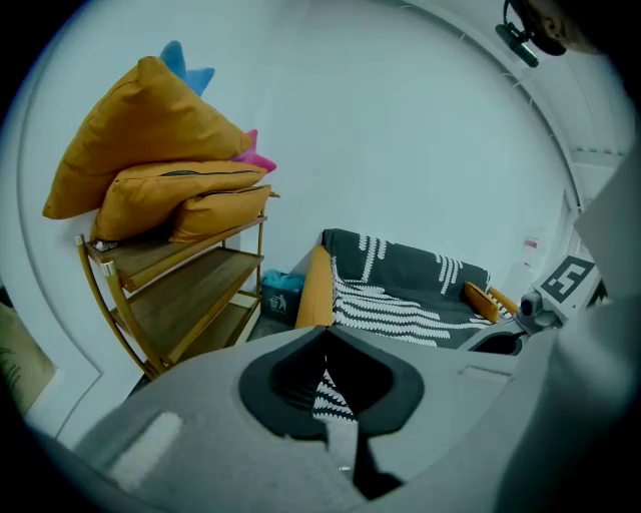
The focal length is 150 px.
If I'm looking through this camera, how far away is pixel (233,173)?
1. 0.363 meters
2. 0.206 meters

1

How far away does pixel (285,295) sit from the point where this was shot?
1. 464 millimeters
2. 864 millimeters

2

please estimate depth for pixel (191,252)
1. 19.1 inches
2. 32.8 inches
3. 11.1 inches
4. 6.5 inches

3

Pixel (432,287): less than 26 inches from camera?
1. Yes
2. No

2

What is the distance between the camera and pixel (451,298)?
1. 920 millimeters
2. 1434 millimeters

1

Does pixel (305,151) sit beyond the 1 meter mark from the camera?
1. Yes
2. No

2

